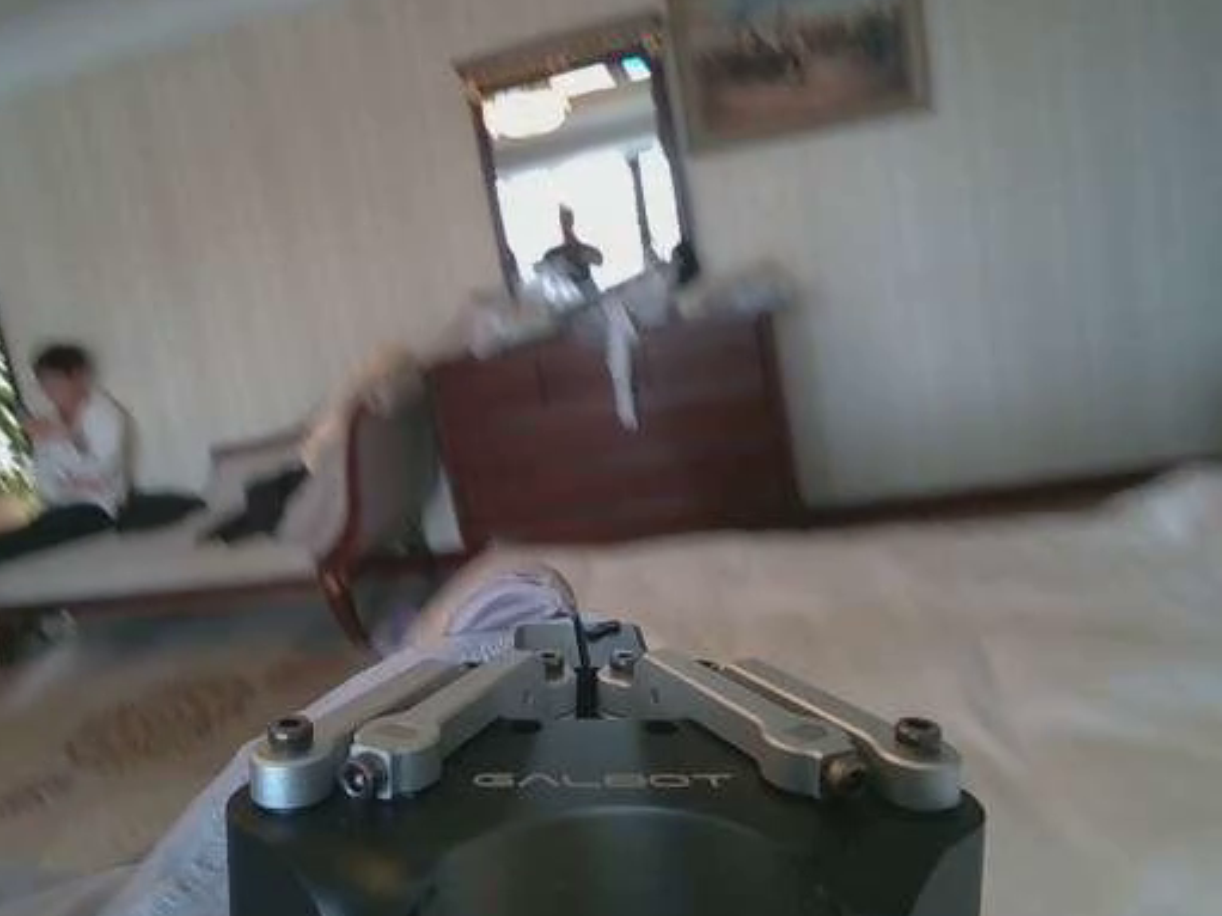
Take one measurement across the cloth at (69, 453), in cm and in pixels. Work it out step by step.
Actual size ≈ 37.5 cm
Edge pixels: (34, 453), (127, 453)
Size in pixels = 127 - 34 = 93 px
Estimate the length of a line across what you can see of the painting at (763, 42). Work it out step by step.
Actual size ≈ 79.9 cm
Edge pixels: (678, 59), (922, 11)
Size in pixels = √((922 - 678)² + (59 - 11)²) = 249 px
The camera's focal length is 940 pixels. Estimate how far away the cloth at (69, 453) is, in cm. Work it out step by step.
Depth = focal length × actual size / size in pixels = 940 × 37.5 / 93 = 379.0 cm
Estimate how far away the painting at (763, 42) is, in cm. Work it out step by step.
Depth = focal length × actual size / size in pixels = 940 × 79.9 / 249 = 301.6 cm
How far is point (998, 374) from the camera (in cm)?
321.8
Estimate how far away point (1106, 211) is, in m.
3.032
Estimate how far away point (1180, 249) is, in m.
2.997
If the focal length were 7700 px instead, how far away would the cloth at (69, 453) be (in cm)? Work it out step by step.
Depth = focal length × actual size / size in pixels = 7700 × 37.5 / 93 = 3104.8 cm
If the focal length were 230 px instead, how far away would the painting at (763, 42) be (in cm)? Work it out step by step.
Depth = focal length × actual size / size in pixels = 230 × 79.9 / 249 = 73.8 cm
